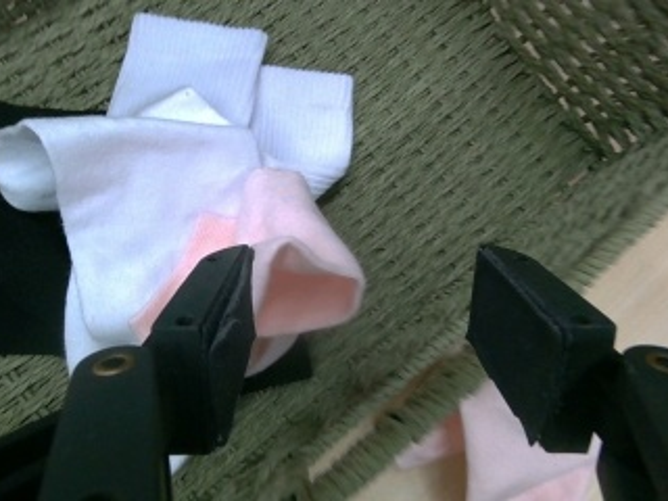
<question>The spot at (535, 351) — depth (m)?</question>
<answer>0.078m</answer>
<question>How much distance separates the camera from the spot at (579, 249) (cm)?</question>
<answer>14.4cm</answer>
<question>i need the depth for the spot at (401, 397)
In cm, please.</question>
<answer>14.9cm</answer>
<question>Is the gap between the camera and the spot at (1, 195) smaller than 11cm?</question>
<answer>No</answer>
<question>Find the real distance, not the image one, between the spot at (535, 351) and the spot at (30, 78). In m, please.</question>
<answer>0.260m</answer>
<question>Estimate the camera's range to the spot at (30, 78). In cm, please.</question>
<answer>22.4cm</answer>
